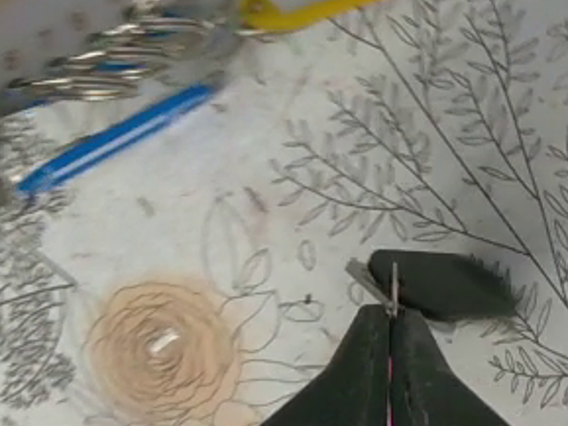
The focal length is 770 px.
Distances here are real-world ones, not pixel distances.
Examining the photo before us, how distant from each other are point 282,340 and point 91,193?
6.1 cm

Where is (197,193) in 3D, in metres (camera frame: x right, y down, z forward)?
(-0.021, -0.005, 0.198)

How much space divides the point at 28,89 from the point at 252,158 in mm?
65

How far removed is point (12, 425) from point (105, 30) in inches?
4.91

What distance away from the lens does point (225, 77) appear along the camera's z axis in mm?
192

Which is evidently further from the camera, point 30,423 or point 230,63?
point 30,423

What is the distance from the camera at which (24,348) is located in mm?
213

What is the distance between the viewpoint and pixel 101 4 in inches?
5.60

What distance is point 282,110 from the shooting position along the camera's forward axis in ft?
0.62

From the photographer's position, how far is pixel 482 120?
18.1 centimetres

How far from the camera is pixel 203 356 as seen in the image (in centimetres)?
20.3

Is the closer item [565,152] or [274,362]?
[565,152]

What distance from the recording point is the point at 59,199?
205mm

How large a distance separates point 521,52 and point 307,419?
4.71 inches

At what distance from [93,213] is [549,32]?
121 mm

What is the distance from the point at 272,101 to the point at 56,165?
2.25 inches

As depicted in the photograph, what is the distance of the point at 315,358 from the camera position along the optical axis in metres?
0.20

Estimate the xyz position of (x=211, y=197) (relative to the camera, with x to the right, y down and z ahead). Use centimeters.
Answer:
(-1.7, -0.4, 19.7)

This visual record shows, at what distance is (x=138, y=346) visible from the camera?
0.678ft

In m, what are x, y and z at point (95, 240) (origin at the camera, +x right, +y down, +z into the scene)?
(-0.047, 0.007, 0.205)

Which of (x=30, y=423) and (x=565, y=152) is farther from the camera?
(x=30, y=423)
